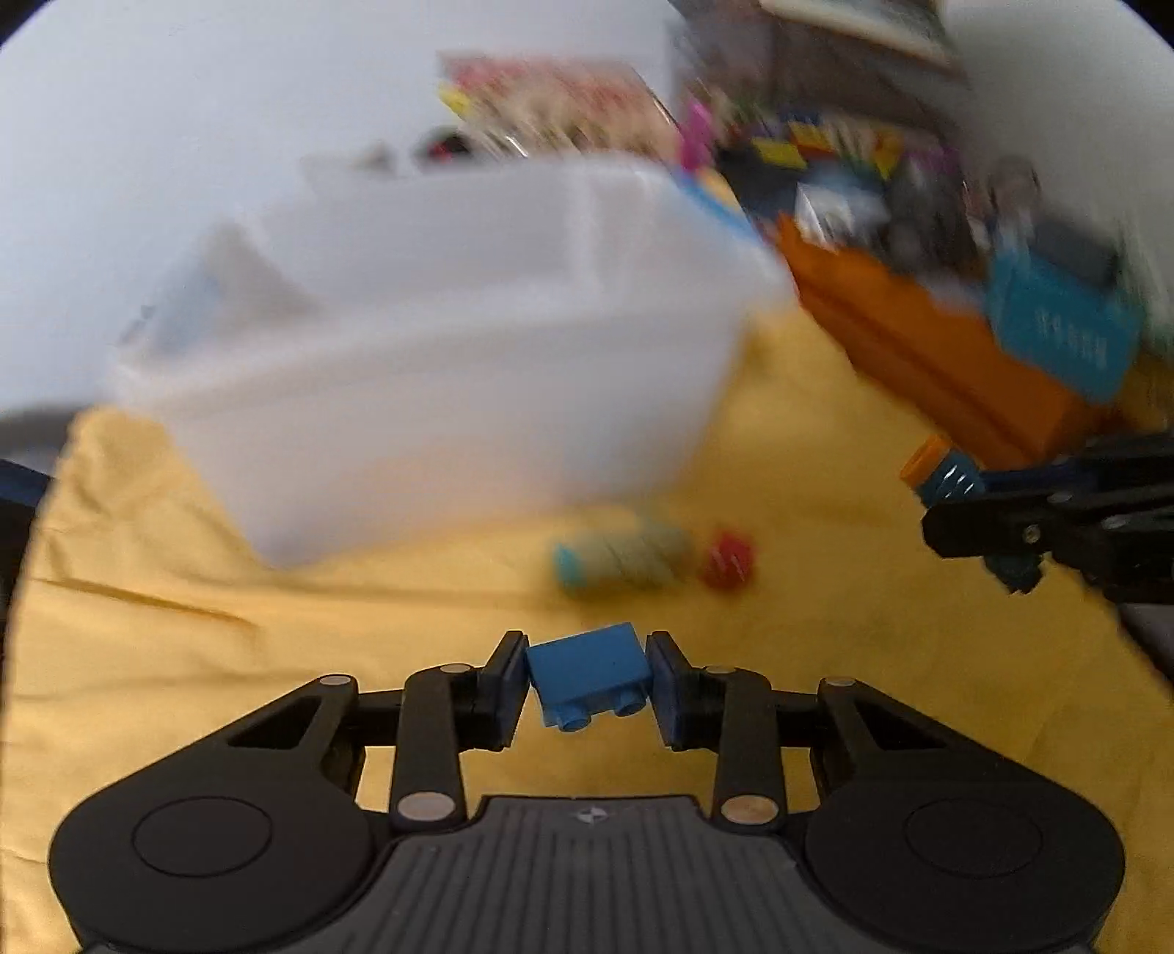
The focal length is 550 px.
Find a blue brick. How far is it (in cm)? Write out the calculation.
Location: (589, 674)
Opposite edges: (538, 693), (648, 663)
Apparent span = sqrt((648 - 538)^2 + (693 - 663)^2) = 114 px
Real span: about 2.8 cm
Depth = focal length * real span / apparent span = 550 * 2.8 / 114 = 13.5 cm
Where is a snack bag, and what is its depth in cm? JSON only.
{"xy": [558, 103], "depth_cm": 42.1}
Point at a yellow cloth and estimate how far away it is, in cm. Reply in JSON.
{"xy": [221, 661], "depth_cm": 20.3}
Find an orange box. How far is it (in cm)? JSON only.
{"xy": [918, 353], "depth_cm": 34.2}
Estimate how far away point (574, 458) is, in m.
0.246
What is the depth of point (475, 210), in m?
0.282
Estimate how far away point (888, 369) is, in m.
0.372
